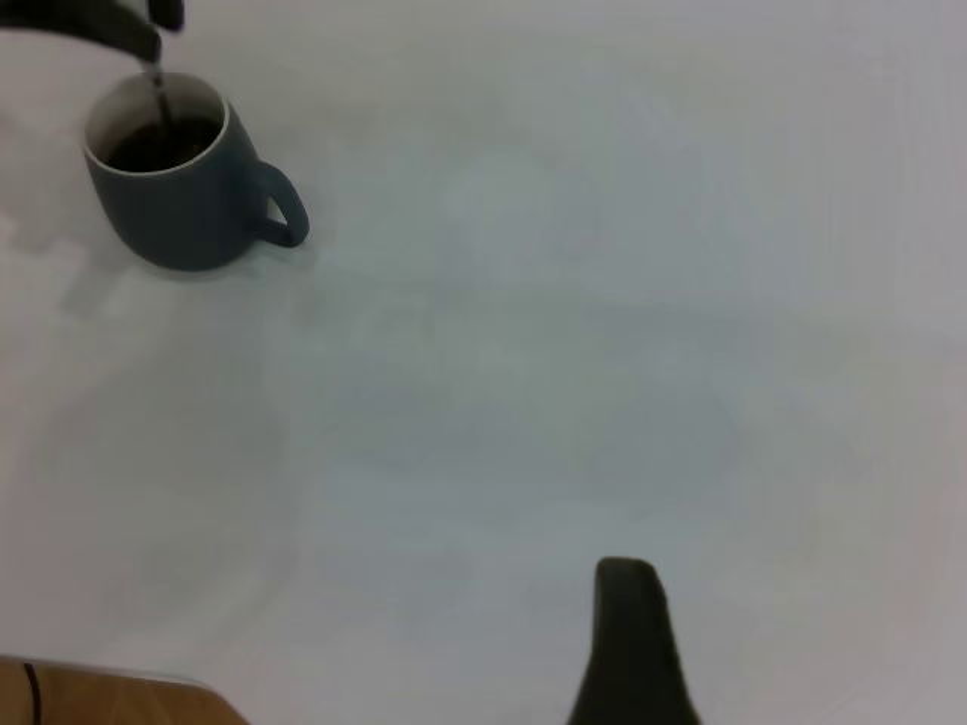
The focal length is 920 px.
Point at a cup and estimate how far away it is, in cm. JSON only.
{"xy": [189, 218], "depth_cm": 52.5}
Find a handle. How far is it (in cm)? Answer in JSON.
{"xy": [274, 182], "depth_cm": 52.8}
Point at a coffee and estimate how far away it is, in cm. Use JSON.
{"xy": [159, 147], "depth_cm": 54.5}
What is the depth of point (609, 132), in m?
0.62
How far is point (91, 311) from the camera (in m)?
0.55
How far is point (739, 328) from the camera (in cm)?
54.8
